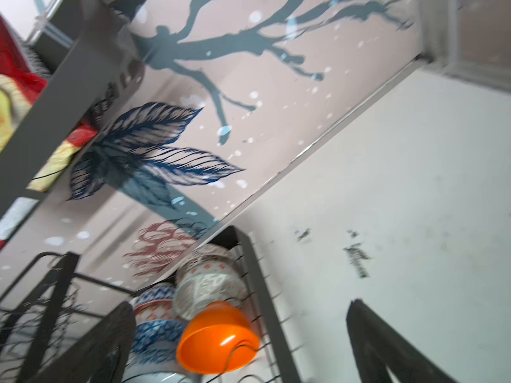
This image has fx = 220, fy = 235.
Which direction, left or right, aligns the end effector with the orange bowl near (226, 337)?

left

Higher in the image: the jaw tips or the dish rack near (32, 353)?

the jaw tips

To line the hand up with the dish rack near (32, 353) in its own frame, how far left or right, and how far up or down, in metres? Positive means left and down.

(0.223, 0.165)

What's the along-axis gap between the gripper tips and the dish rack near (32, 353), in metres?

0.073

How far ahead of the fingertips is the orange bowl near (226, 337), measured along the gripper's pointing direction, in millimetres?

133

